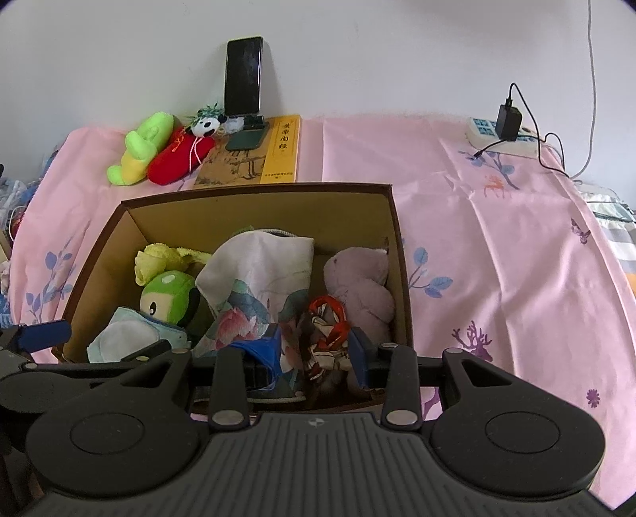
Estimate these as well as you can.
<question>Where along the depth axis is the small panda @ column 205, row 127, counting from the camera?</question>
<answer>Looks like 49.6 centimeters.</answer>
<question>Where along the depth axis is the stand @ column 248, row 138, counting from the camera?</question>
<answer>Looks like 53.9 centimeters.</answer>
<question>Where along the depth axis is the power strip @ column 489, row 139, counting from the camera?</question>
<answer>Looks like 48.0 centimeters.</answer>
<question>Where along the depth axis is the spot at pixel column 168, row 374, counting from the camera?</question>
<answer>Looks like 7.0 centimeters.</answer>
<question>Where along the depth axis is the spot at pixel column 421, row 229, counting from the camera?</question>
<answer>Looks like 38.6 centimeters.</answer>
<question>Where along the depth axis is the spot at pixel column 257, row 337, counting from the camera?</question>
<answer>Looks like 20.3 centimeters.</answer>
